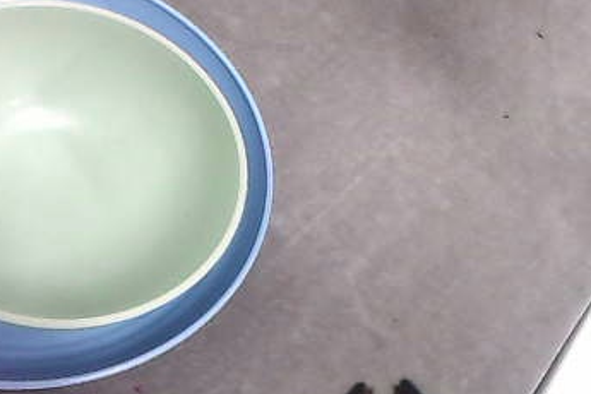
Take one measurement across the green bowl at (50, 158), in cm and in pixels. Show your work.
Actual size ~ 13.5 cm
Edges: (49, 0), (49, 326)
Size in the image = 326 - 0 = 326 px
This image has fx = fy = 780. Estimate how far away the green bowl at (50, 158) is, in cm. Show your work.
Distance from the camera = focal length * actual size / size in the image = 780 * 13.5 / 326 = 32.3 cm
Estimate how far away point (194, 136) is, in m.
0.354
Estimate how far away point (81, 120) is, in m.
0.351
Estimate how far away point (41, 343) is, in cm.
29.3
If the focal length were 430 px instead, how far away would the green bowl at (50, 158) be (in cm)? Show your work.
Distance from the camera = focal length * actual size / size in the image = 430 * 13.5 / 326 = 17.8 cm
